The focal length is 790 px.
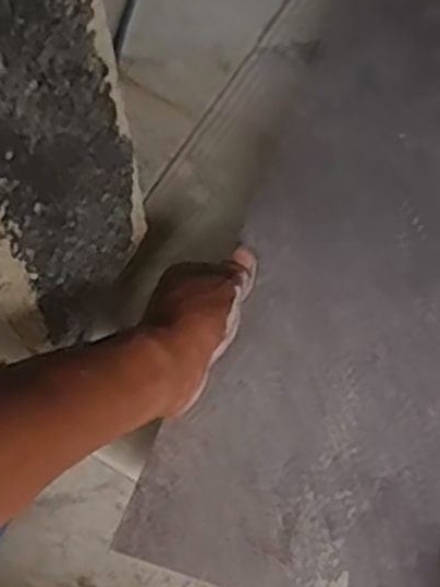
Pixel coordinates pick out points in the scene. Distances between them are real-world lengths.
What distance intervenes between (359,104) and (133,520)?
0.357 metres

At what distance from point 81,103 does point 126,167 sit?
0.090m

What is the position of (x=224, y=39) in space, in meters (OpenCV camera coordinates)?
(0.006, -0.219, 0.725)

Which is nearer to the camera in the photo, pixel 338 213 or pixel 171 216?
pixel 338 213

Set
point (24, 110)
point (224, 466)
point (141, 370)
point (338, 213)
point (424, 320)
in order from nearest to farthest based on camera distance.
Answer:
1. point (24, 110)
2. point (141, 370)
3. point (224, 466)
4. point (424, 320)
5. point (338, 213)

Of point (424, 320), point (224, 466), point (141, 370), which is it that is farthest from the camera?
point (424, 320)

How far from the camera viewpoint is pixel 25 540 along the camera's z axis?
1.813ft

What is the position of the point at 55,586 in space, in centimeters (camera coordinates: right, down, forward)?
(-11.7, 20.5, 53.9)

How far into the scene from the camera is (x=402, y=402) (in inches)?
18.72

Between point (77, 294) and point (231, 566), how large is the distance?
196 mm

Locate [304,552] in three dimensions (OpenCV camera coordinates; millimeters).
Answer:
(47, 145, 426)

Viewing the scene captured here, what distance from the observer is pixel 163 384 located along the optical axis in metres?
0.432

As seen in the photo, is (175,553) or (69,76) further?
(175,553)

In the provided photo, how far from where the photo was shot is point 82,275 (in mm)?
494

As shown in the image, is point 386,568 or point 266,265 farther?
point 266,265

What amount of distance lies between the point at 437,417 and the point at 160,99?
1.244 ft

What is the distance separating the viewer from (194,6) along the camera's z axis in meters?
0.741

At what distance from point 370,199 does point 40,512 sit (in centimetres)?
32.7

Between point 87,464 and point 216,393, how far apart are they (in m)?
0.151

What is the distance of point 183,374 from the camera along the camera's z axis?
445 millimetres

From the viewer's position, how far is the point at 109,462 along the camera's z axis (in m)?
0.579

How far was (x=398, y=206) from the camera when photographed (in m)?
0.561

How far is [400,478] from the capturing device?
449 millimetres
